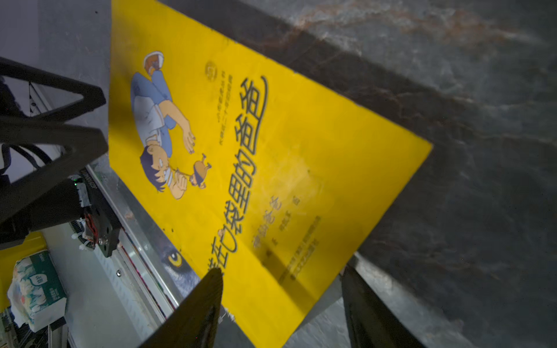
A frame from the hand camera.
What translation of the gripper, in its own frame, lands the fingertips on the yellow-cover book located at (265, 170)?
0.6 cm left, 4.2 cm up and 2.5 cm forward
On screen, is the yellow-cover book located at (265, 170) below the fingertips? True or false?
false
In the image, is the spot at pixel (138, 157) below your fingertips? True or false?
false
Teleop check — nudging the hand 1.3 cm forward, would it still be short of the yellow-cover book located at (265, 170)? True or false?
true
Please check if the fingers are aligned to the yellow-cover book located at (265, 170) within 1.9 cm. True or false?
false
